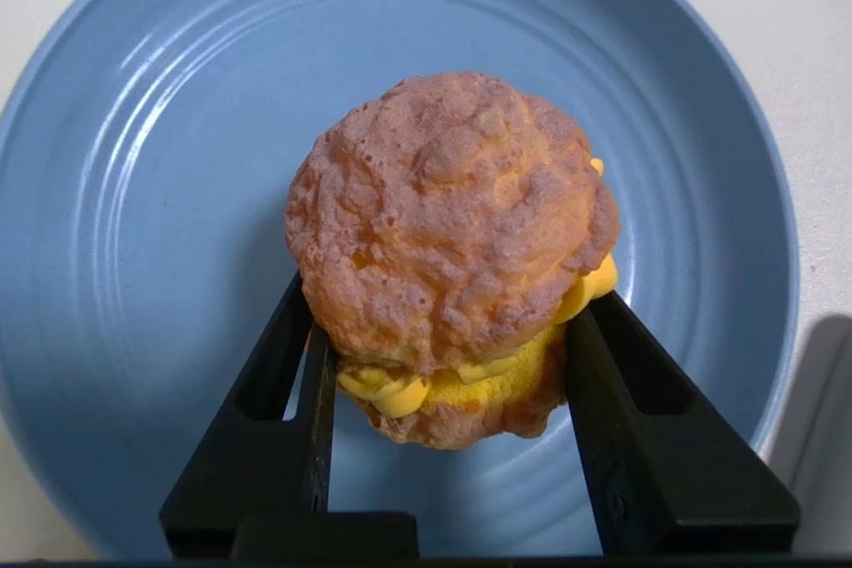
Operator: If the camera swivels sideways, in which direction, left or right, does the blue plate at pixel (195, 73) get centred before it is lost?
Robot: left
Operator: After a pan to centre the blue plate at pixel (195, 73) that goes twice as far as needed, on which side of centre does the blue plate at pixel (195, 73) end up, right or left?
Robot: right
